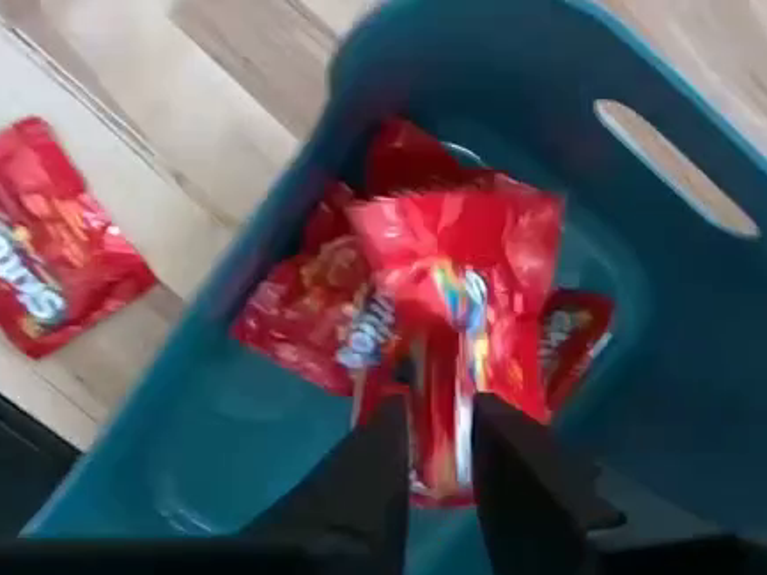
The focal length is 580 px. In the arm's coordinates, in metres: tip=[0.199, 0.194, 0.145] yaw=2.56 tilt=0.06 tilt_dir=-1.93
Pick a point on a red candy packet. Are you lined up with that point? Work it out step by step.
Red candy packet: at (9, 211)
Spot straight below the gripper: (421, 257)
Offset right in the image ≈ -0.174 m
Offset up in the image ≈ 0.022 m
Image right, in the arm's axes = (cos(yaw), sin(yaw)) = (cos(2.56), sin(2.56)) = (-0.836, 0.549)
Image up, in the arm's axes = (-sin(yaw), cos(yaw)) = (-0.549, -0.836)
Move = offset right × image right + offset up × image up = -0.174 × (-0.836, 0.549) + 0.022 × (-0.549, -0.836) = (0.133, -0.114) m
Goal = tip + move = (0.199, 0.194) + (0.133, -0.114) = (0.332, 0.080) m
Length of the move = √(0.133² + (-0.114)²) = 0.175 m
Lined up (within 0.02 m)? 0.175 ≥ 0.02, so no
